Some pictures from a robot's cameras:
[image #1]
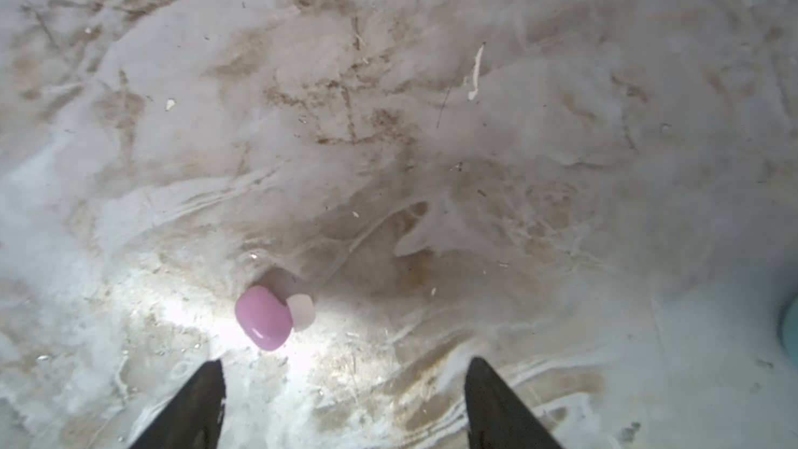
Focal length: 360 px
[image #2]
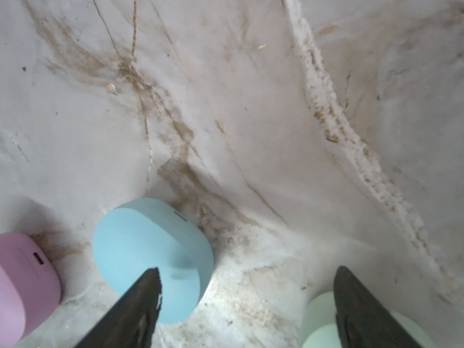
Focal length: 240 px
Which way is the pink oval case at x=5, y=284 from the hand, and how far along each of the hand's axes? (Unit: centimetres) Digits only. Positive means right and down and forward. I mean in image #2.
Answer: (-13.2, 3.6, 2.5)
